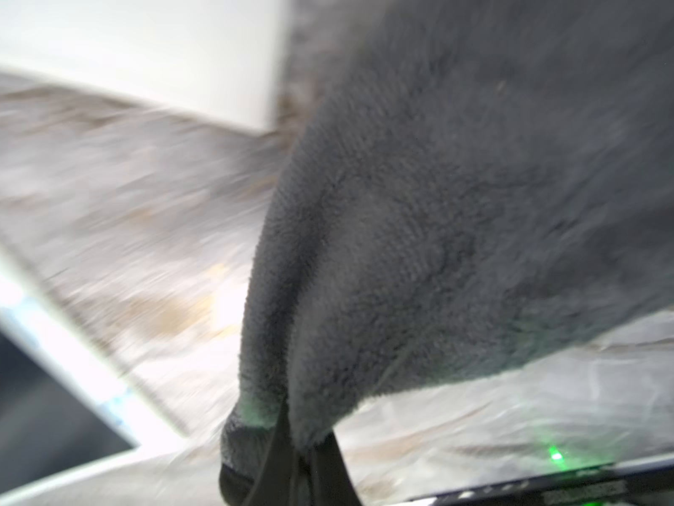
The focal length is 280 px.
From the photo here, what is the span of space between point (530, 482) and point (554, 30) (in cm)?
23.7

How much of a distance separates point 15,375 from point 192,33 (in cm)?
20.7

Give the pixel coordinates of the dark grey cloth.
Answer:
[483,218]

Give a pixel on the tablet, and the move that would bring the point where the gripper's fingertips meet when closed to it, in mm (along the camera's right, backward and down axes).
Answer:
(0, 394), offset (-200, -61, 33)

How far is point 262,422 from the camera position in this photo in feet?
0.332

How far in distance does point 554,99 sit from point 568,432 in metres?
0.178

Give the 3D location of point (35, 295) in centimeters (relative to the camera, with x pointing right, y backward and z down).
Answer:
(-15.6, -13.1, 2.1)

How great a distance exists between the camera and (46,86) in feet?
0.311

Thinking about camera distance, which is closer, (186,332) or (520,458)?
(186,332)

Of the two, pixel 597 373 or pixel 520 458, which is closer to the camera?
pixel 597 373

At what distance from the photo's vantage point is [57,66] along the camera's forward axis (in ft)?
0.303

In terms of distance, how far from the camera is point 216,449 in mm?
184

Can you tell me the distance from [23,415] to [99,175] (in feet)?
0.568

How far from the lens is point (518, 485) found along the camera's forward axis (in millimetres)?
201

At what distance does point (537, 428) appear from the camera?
0.179 meters

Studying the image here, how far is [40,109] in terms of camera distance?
0.098 meters

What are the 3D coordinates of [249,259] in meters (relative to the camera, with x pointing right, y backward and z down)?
(-0.041, -0.128, 0.003)

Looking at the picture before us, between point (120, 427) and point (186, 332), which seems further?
point (120, 427)

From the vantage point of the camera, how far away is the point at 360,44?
3.71 inches
